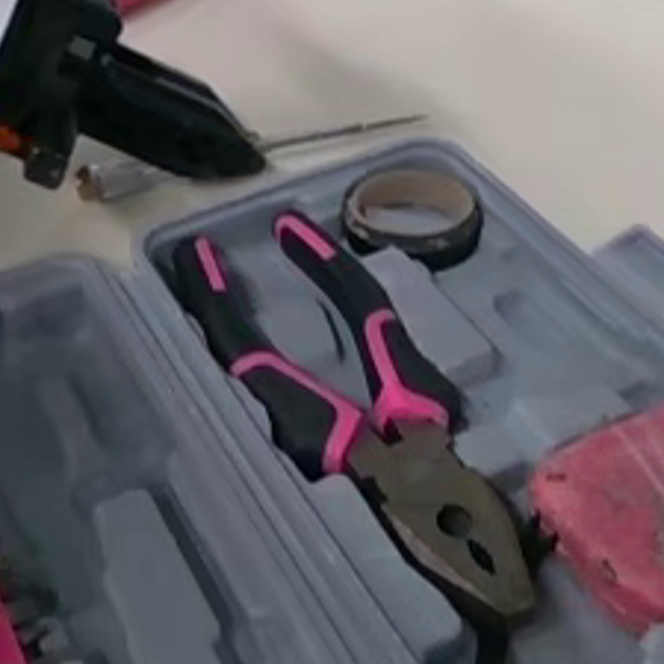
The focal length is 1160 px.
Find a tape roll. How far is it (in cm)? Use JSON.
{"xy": [388, 205], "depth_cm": 37.0}
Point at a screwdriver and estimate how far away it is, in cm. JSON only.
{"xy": [119, 178], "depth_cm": 40.8}
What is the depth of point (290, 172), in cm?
40.8
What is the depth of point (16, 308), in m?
0.35
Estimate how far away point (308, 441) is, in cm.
29.4
